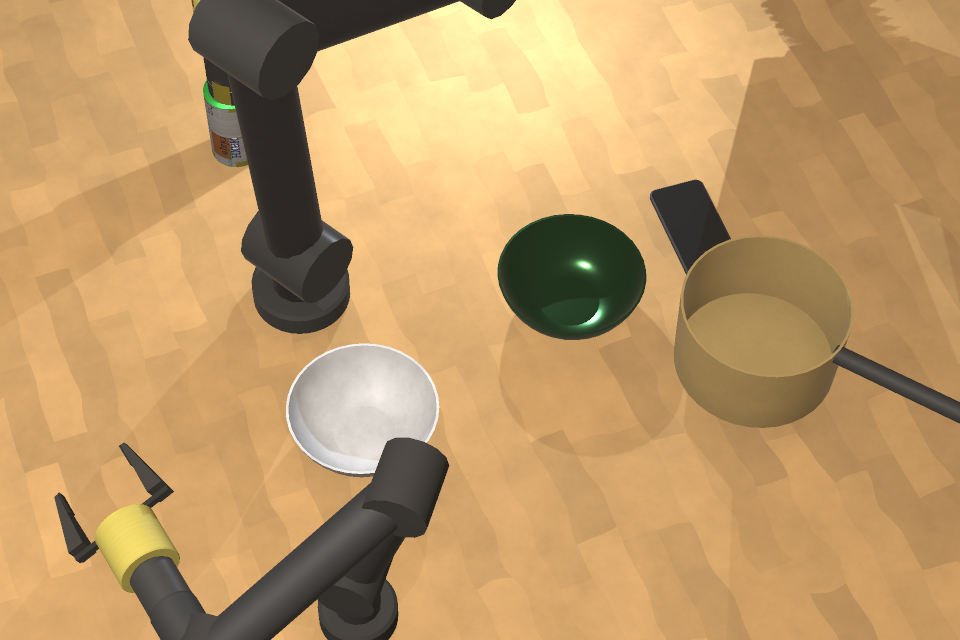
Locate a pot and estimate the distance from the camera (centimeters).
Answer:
[773,332], 238.1 centimeters

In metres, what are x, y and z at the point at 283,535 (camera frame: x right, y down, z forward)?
(-0.222, 0.244, 2.220)

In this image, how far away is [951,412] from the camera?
2163 millimetres

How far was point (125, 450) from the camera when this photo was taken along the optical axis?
2.049m

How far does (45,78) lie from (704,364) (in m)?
0.975

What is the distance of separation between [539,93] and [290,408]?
0.605 m

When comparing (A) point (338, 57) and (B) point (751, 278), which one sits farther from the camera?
(A) point (338, 57)

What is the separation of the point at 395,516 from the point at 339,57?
3.081 ft

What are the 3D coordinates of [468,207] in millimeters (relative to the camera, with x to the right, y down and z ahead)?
(-15, -142, 2487)

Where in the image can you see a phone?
(689,220)

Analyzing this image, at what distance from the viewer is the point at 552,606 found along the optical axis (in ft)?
7.135

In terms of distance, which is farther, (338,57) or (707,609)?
(338,57)

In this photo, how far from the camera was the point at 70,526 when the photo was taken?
79.66 inches

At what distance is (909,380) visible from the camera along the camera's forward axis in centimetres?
219.4

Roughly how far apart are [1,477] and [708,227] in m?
0.912

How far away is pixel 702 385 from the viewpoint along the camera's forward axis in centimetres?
228.8

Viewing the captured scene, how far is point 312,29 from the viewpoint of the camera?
77.84 inches

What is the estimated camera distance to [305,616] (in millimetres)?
2164

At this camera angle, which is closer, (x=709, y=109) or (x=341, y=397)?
(x=341, y=397)
